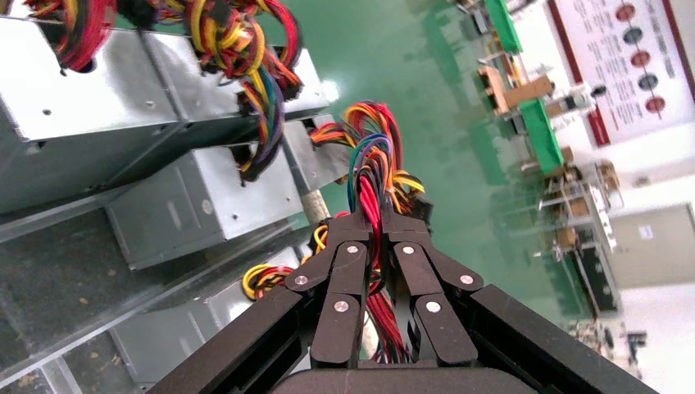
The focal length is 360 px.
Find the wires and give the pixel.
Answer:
(373, 167)

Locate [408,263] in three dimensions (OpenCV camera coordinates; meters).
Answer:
(0.018, 0.019, 0.109)

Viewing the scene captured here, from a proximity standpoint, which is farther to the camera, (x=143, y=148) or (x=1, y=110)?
(x=143, y=148)

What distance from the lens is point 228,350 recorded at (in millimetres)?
78

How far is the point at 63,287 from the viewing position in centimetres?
28.4

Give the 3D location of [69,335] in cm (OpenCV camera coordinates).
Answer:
(-22.1, 10.6, 27.9)

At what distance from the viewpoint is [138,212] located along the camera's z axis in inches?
11.20

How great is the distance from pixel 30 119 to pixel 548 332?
0.231 m

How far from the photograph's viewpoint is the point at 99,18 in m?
0.191

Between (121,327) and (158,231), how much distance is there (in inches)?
3.76

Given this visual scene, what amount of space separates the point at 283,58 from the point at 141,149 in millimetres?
148

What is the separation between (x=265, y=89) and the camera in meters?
0.240

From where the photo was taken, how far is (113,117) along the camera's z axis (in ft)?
0.667

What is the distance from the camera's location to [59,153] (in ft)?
0.655

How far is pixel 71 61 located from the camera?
0.192m

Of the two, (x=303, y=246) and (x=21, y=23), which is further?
(x=303, y=246)

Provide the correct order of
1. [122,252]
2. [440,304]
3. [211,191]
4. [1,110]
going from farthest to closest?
[122,252] > [211,191] > [1,110] > [440,304]
